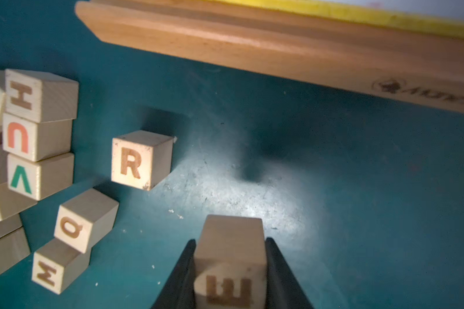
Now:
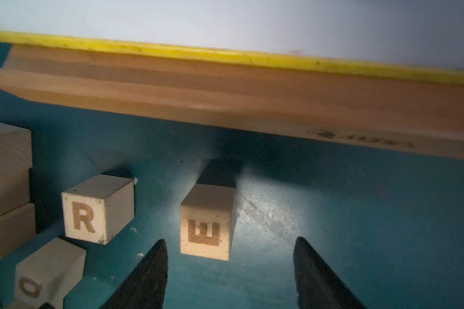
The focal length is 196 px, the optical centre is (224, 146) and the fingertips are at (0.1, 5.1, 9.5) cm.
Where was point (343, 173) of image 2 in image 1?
[380, 146]
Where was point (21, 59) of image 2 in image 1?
out of view
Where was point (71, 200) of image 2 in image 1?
[121, 146]
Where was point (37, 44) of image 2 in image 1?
out of view
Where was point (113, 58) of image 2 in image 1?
[194, 3]
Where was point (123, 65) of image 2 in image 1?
[203, 9]
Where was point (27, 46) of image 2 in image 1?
out of view
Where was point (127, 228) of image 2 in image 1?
[162, 184]
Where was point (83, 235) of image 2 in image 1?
[128, 180]
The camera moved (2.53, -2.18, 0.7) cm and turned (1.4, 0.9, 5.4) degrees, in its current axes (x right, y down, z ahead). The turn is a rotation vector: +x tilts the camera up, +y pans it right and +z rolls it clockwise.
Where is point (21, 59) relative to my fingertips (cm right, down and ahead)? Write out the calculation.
In image 1: out of view, so can't triangulate
Estimated depth ≈ 8.2 cm
Right of the camera ≈ -8.6 cm
Down from the camera ≈ -3.4 cm
Offset = (right, down, depth) - fingertips = (-8.6, -3.4, 8.2) - (0.1, 5.1, 9.5) = (-8.7, -8.5, -1.3) cm
Between the fingers? no
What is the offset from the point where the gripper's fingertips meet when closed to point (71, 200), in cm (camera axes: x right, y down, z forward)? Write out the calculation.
In image 1: (121, 146)
Lens distortion: small
Corrected for the turn = (121, 146) rotated by (-1.4, -0.9, -5.4) degrees = (118, 161)
Shift in x = 118 - 71 = 47 px
Pixels from centre = 118 - 224 = -106 px
Depth = (focal length · move right - pixels from centre · move ahead) / shift = (196 · 2.53 - (-106) · 0.7) / 47 = (495.88 - (-74.2)) / 47 = 570.08 / 47 = 12.1 cm
Right of the camera ≈ -9.5 cm
Down from the camera ≈ 3.1 cm
Offset = (right, down, depth) - fingertips = (-9.5, 3.1, 12.1) - (0.1, 5.1, 9.5) = (-9.6, -2.0, 2.6) cm
Between the fingers? no
